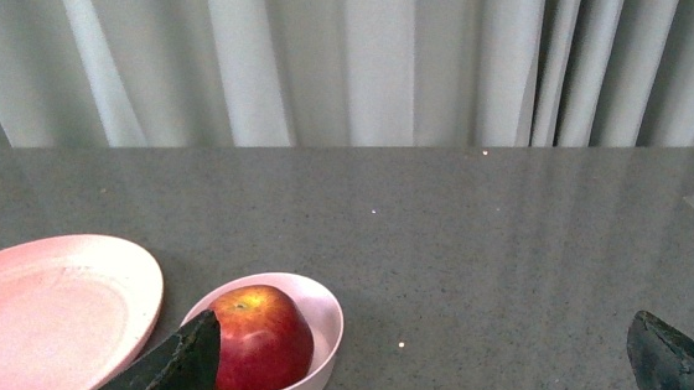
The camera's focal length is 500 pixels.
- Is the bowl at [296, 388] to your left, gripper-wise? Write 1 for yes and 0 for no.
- 1
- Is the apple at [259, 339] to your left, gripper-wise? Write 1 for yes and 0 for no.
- 1
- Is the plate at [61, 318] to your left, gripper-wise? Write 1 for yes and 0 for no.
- 1
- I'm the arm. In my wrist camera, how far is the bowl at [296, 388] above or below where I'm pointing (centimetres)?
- Down by 20 centimeters.
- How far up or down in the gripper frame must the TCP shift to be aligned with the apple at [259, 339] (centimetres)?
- Down by 17 centimeters.
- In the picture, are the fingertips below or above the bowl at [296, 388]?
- Above.
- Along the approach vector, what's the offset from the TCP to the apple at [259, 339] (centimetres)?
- 17 centimeters.
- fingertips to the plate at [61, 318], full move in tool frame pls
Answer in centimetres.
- Left by 29 centimeters, down by 22 centimeters and forward by 25 centimeters.
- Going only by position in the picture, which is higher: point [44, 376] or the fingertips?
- The fingertips.
